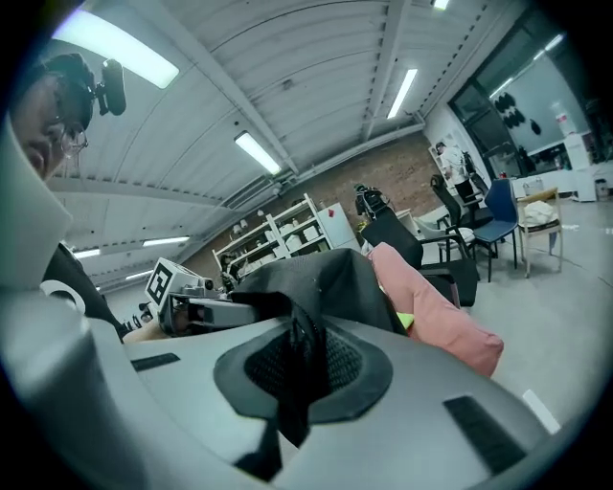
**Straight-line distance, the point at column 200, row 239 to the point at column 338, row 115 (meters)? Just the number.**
5.42

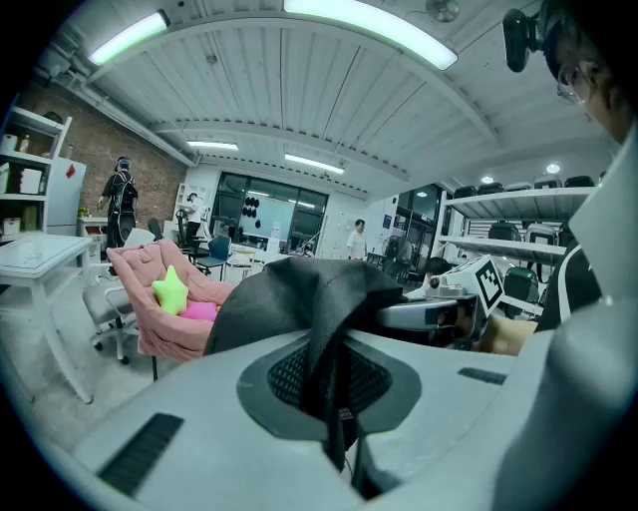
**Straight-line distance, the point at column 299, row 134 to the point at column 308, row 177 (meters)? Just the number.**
2.14

